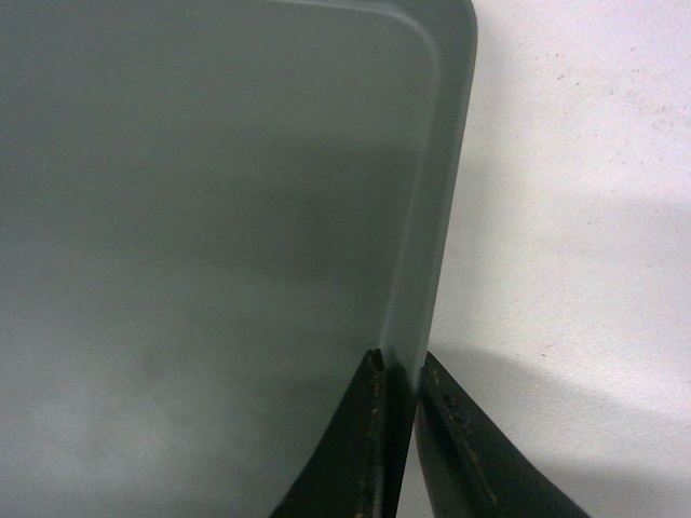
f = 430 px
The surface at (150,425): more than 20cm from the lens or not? no
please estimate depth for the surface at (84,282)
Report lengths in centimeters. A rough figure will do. ~11cm
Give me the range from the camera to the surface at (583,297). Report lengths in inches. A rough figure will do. ~5in
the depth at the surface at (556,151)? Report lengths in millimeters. ~133mm
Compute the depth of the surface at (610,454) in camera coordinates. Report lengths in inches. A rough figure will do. ~4in
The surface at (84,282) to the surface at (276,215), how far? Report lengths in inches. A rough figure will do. ~2in
